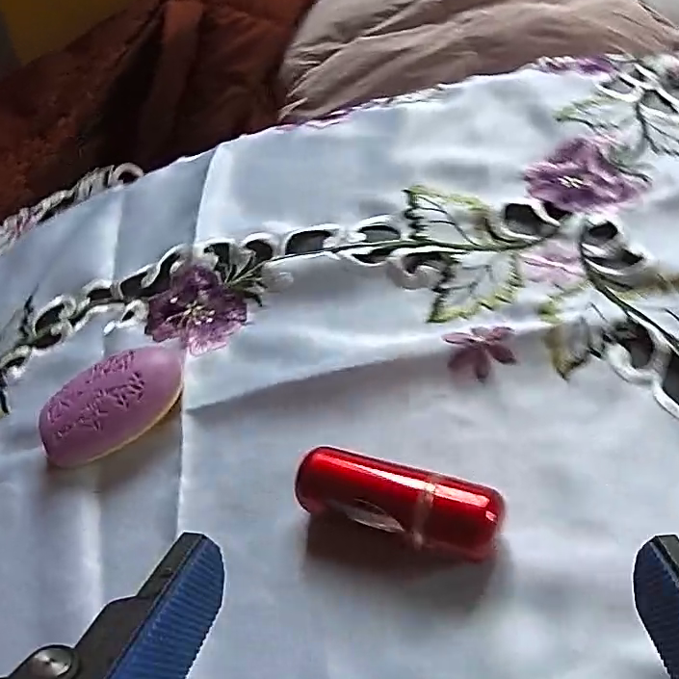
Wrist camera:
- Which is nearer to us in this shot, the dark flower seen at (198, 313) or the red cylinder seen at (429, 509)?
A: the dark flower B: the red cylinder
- B
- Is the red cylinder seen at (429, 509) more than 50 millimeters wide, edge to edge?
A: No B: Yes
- A
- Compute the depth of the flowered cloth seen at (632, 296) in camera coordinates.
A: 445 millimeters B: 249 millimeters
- B
